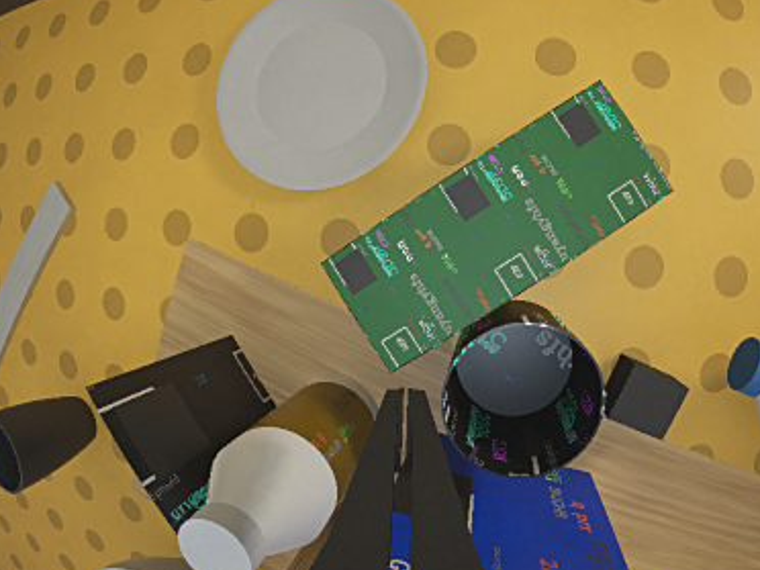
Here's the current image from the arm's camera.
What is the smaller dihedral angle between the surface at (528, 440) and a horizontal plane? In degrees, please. 90°
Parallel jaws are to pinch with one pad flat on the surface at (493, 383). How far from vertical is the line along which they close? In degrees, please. 0°
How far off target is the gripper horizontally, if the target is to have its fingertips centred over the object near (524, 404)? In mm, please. 45 millimeters
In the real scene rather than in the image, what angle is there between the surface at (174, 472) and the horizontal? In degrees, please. 90°
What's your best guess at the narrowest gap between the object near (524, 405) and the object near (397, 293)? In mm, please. 4 millimeters
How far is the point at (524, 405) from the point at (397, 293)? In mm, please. 113 millimeters
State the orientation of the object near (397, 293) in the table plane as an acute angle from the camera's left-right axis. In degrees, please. 33°
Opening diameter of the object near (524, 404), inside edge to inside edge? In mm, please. 66 millimeters
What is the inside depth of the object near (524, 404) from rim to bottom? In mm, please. 76 millimeters
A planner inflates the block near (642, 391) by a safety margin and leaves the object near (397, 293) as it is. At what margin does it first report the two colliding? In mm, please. 69 millimeters
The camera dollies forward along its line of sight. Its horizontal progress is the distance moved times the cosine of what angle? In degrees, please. 76°
